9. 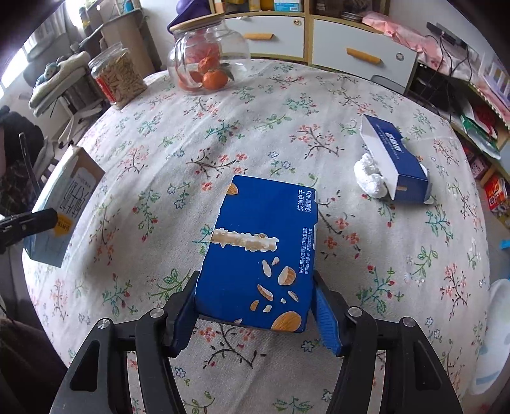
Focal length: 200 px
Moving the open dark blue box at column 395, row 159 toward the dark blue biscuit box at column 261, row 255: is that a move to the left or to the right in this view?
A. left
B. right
A. left
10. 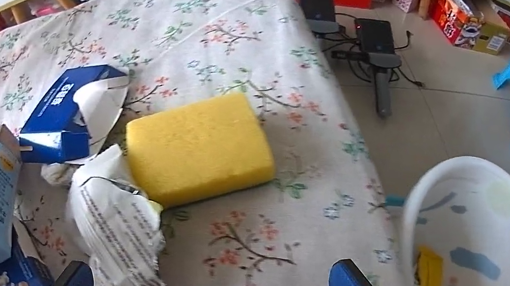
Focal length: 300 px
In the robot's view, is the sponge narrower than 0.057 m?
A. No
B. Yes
A. No
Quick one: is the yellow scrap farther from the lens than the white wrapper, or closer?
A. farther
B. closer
A. farther
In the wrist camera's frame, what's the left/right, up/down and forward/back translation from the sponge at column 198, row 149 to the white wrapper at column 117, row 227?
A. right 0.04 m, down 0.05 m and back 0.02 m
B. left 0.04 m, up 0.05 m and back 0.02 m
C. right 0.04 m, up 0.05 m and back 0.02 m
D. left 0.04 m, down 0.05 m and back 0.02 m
D. left 0.04 m, down 0.05 m and back 0.02 m
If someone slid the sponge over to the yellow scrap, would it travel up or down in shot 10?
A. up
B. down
B. down
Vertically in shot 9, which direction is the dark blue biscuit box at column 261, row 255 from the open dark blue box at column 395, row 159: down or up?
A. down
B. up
A. down
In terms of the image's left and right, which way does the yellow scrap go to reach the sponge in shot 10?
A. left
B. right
A. left
